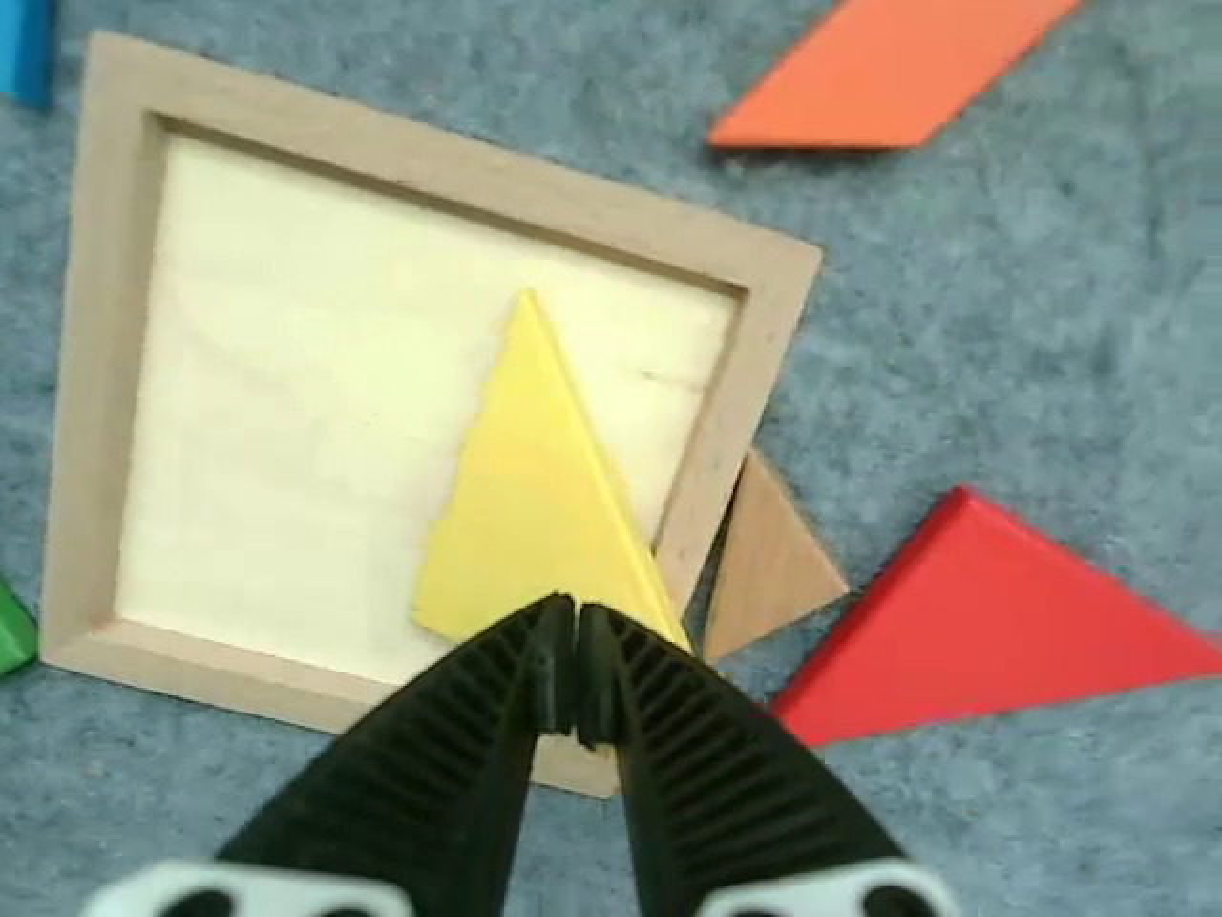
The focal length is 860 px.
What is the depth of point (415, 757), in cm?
9.1
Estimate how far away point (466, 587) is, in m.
0.16
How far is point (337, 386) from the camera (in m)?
0.16
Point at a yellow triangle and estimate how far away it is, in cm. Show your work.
Pixel: (526, 518)
Edges: (426, 541), (614, 467)
Apparent span = sqrt((614 - 426)^2 + (541 - 467)^2) = 202 px
Actual span: about 3.8 cm
Distance from the camera = focal length * actual span / apparent span = 860 * 3.8 / 202 = 16.2 cm
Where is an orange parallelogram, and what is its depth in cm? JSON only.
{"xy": [888, 67], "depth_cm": 13.2}
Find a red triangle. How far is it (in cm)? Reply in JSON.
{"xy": [974, 614], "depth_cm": 16.4}
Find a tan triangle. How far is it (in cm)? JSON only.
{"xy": [764, 564], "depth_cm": 16.1}
